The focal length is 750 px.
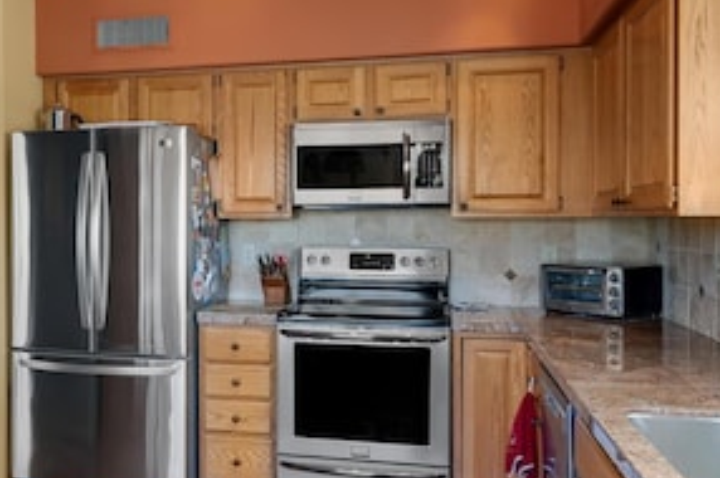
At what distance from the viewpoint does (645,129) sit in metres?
2.74

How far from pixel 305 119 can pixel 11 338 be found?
1803 mm

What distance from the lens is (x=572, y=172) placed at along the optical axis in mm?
3625

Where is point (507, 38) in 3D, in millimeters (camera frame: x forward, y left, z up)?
(3543, -636, 908)

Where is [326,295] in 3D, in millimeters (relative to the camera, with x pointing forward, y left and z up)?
(3828, 194, -286)

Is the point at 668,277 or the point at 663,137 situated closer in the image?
the point at 663,137

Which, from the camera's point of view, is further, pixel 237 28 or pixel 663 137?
pixel 237 28

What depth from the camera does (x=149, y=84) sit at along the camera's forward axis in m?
3.73

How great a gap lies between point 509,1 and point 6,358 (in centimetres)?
290

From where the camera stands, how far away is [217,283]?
12.6ft

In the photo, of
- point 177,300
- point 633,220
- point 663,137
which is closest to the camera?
point 663,137

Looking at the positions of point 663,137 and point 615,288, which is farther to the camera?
point 615,288

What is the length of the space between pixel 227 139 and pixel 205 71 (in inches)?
14.4

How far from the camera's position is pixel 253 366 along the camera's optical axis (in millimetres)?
3476

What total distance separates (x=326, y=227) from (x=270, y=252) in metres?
0.33

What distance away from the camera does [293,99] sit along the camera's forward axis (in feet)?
12.2

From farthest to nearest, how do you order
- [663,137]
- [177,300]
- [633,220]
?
1. [633,220]
2. [177,300]
3. [663,137]

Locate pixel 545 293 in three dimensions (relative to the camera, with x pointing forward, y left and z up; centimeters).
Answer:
(377, -84, -25)

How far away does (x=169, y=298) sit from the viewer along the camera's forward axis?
3.35 metres

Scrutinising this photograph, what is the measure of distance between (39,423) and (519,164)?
2.59 meters

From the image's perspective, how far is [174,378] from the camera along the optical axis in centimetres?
339

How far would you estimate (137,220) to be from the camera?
10.9 feet
